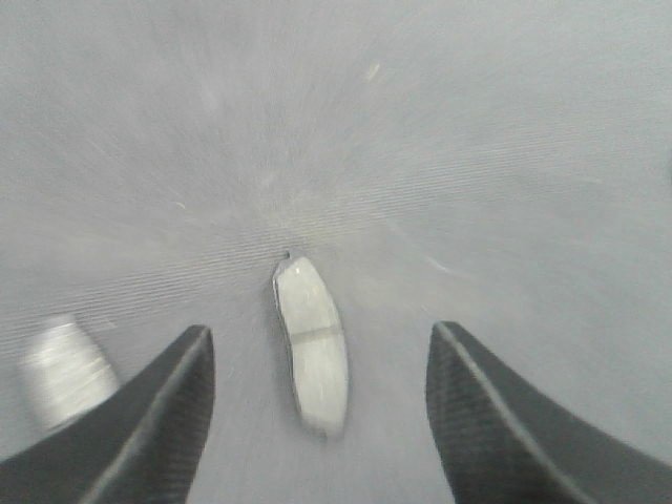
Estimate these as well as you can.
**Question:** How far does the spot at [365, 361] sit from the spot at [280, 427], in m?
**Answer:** 0.067 m

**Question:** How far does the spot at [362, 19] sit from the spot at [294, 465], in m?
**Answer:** 0.343 m

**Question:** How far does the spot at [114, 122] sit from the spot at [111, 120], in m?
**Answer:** 0.003 m

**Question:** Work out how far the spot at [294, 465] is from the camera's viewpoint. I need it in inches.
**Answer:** 12.1 in

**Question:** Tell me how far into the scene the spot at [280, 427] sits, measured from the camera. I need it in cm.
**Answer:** 31.1 cm

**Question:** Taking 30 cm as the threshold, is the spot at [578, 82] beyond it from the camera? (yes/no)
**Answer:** yes

